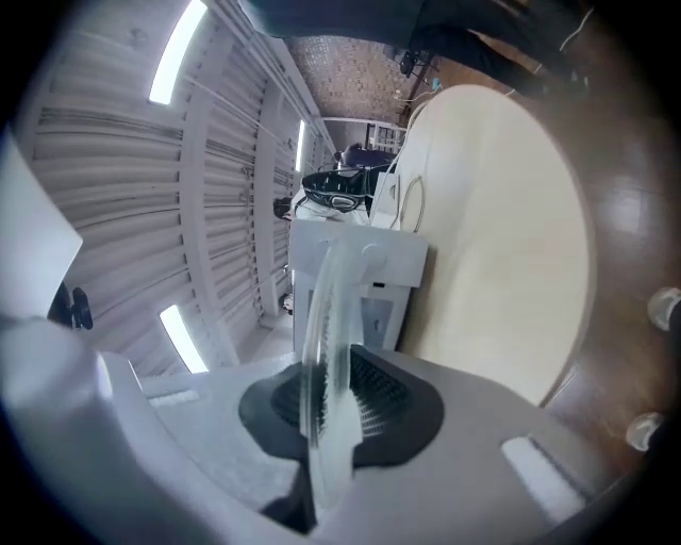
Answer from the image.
Of the point at x=268, y=181 and the point at x=393, y=264, the one farther from the camera is the point at x=268, y=181.
Between the point at x=267, y=164 and the point at x=265, y=171, the distance is 13.8 cm.
Of the point at x=308, y=214 and the point at x=267, y=164, the shallower in depth is the point at x=308, y=214.
The actual distance between the point at x=268, y=181 and the point at x=432, y=220 is close to 309.8 cm.
As the crow flies, the point at x=387, y=334 to the point at x=308, y=214 is 101.1 cm.
Measured from the camera, the point at x=387, y=334 is 25.2 cm away.
The z-distance from the camera to the point at x=432, y=220 is 24.0 cm.
